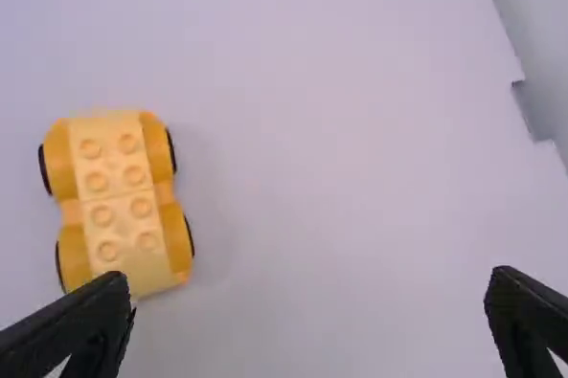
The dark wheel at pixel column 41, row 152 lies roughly 15.5cm from the fingertips.
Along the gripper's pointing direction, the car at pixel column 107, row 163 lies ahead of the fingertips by 8.3cm.
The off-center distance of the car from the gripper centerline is 9.4cm left.
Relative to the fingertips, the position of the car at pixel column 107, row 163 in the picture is higher.
